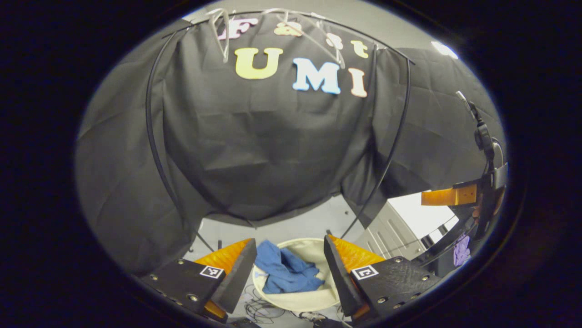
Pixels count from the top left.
distance camera to the point at (245, 176):
119.1 cm.
distance camera to the point at (209, 191):
117.6 cm.
sensor-to-point at (212, 160) distance:
104.5 cm.
3D distance between the point at (212, 160) and the point at (245, 176):
32.6 cm.
3D distance between the point at (396, 189) and the point at (368, 118):
87.3 cm.
camera proximity the point at (396, 189) vs the point at (368, 118):
The point at (396, 189).
